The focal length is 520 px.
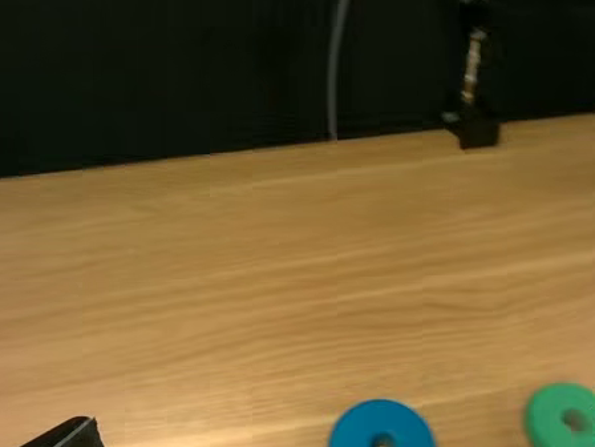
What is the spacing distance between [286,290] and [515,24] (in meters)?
0.473

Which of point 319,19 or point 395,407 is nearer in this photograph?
point 395,407

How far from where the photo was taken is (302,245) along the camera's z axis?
18.65 inches

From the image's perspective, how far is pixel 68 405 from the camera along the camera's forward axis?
1.192 ft

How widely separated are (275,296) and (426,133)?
0.982ft

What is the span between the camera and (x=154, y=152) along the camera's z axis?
679mm

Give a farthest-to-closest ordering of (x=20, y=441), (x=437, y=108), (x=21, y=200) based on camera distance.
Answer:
(x=437, y=108) > (x=21, y=200) > (x=20, y=441)

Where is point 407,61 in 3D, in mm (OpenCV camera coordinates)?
(135, -198, 643)

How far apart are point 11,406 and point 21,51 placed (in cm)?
39.5

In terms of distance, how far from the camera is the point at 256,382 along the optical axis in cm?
36.5

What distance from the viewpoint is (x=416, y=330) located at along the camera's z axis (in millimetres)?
389

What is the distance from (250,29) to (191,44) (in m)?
0.068

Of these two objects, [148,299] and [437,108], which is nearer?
[148,299]

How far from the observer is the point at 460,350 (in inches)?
14.65

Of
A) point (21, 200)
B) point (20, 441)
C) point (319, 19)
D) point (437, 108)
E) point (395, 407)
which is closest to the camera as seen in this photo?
point (395, 407)

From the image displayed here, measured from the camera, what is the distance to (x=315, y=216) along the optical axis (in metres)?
0.503

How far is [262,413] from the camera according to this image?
0.346m

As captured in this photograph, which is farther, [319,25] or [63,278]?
[319,25]

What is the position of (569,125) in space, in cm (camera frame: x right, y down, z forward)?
(32.6, -11.8, 60.4)

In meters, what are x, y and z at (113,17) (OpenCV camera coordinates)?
(-0.194, -0.217, 0.582)

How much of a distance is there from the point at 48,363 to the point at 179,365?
99 millimetres

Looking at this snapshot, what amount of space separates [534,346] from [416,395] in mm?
101

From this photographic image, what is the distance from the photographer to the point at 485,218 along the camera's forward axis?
1.589 ft
